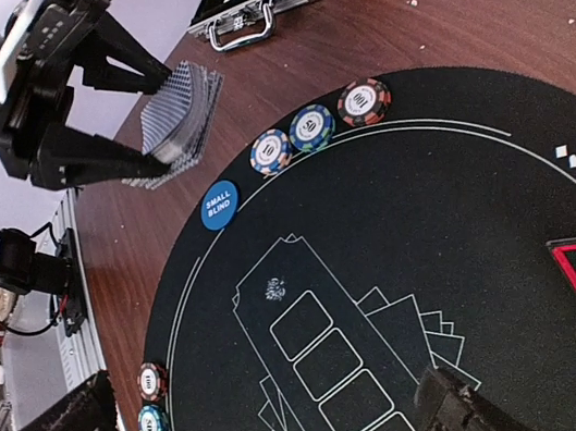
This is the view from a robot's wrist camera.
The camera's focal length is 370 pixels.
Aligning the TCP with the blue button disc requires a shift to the left.
